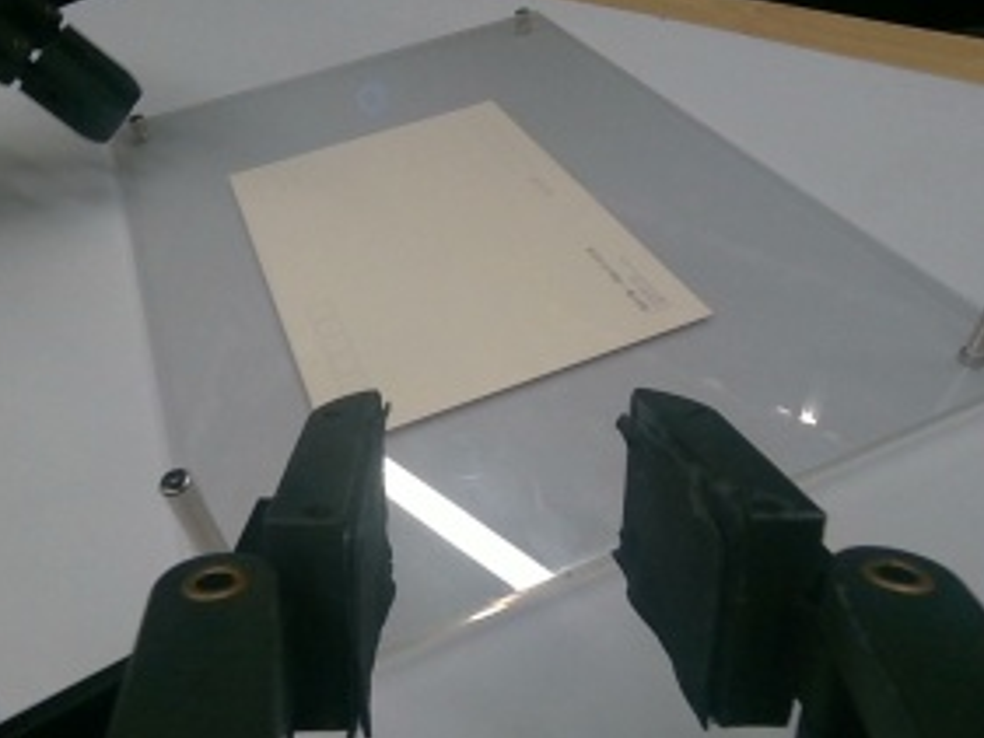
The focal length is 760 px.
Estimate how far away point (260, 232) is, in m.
0.316
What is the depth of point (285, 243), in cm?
30.8
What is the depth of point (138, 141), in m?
0.387
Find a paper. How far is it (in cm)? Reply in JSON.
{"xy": [460, 278], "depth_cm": 28.1}
